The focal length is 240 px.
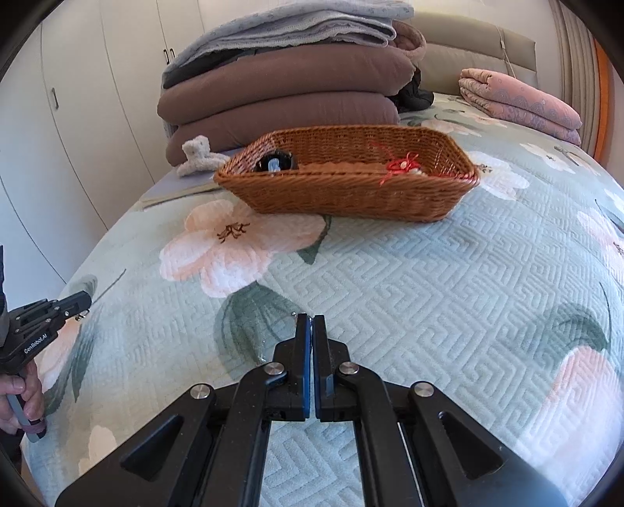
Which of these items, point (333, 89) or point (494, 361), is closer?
point (494, 361)

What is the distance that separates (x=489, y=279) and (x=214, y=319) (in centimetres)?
24.0

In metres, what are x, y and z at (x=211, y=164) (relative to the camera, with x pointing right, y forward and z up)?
(-0.189, 0.406, 0.181)

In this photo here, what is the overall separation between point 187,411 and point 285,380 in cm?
3.6

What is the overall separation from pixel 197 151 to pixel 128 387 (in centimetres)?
41.4

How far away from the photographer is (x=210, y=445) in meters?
0.052

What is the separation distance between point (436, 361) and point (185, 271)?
251 millimetres

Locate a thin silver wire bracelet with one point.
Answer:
[293,313]

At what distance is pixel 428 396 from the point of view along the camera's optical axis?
61 millimetres

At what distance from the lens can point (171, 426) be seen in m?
0.050

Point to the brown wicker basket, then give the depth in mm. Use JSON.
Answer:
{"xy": [343, 195], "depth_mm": 227}

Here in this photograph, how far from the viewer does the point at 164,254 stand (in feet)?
0.883

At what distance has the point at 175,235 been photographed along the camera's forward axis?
0.297m

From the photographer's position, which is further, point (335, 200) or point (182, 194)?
point (182, 194)

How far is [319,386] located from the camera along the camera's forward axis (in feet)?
0.242

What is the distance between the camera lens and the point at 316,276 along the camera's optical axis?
204 millimetres

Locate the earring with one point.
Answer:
[79,317]

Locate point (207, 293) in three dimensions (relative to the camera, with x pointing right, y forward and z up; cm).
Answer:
(-9.7, 20.9, -3.2)

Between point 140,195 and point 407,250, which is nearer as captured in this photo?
point 407,250

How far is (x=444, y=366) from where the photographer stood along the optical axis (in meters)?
0.129
